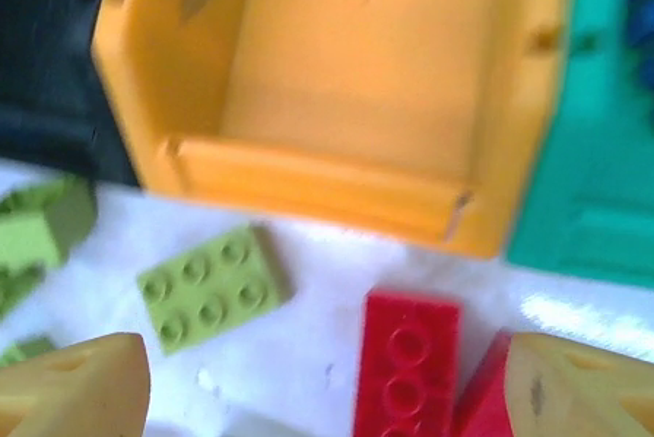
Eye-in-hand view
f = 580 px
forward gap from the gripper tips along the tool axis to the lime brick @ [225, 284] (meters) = 0.095
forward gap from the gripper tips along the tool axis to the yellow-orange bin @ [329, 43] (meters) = 0.156
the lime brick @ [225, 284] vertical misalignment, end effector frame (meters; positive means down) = 0.062
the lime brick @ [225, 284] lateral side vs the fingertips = left
